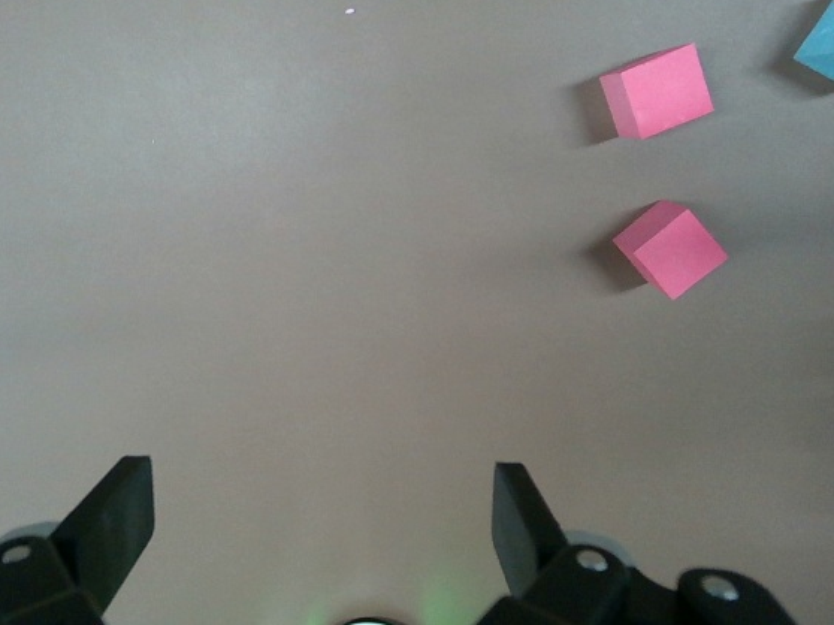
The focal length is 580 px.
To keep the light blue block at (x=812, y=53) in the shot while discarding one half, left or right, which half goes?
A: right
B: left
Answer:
B
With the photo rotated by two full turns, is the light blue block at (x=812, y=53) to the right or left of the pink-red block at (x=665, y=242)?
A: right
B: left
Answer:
A
